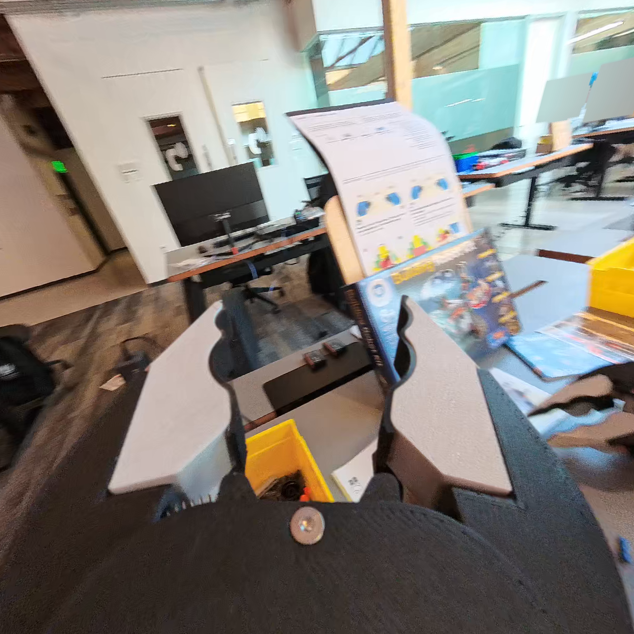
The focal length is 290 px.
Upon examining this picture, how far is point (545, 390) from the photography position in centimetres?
48.1

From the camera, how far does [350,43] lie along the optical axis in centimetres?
387.2

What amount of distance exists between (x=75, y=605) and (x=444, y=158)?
0.749m

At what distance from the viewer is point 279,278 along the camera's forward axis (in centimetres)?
345.0

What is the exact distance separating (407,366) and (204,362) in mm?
66

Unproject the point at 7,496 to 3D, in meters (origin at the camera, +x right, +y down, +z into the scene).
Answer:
(-1.518, 0.881, 1.392)

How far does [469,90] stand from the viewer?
4.752 m

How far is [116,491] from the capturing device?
58mm

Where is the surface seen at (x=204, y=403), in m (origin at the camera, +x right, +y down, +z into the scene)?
(-0.030, 0.023, 0.077)

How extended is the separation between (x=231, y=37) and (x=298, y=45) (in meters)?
0.881

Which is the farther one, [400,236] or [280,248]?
[280,248]

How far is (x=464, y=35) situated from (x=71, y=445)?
6759 millimetres

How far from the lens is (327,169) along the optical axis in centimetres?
53.5

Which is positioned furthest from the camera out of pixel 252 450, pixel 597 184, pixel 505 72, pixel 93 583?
pixel 505 72

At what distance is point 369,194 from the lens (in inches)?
21.87

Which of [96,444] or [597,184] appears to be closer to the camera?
[96,444]

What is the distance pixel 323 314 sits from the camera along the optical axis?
243.2 centimetres
